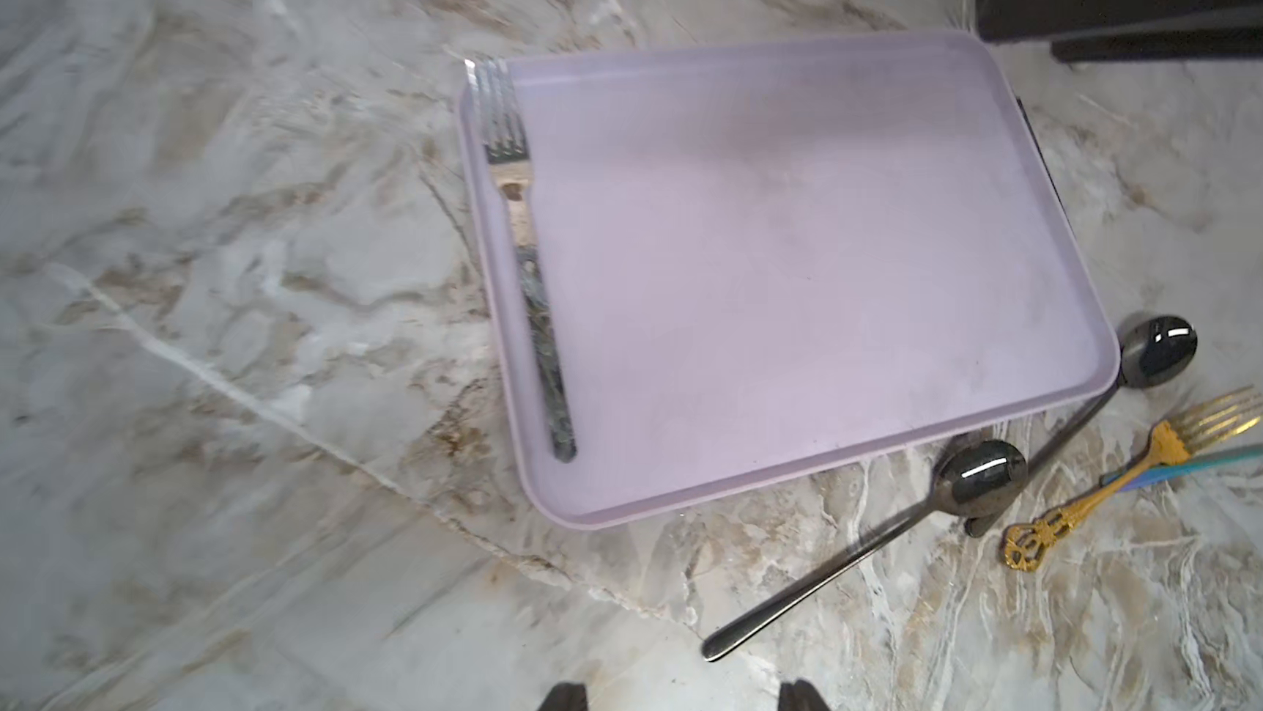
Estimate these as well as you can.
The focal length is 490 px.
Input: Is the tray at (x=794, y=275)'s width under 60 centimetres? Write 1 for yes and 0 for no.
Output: 1
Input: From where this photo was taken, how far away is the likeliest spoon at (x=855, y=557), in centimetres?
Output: 26.5 centimetres.
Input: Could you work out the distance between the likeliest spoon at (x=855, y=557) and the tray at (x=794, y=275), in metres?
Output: I'd say 0.155 metres.
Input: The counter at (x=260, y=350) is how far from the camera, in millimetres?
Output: Maybe 241 millimetres.
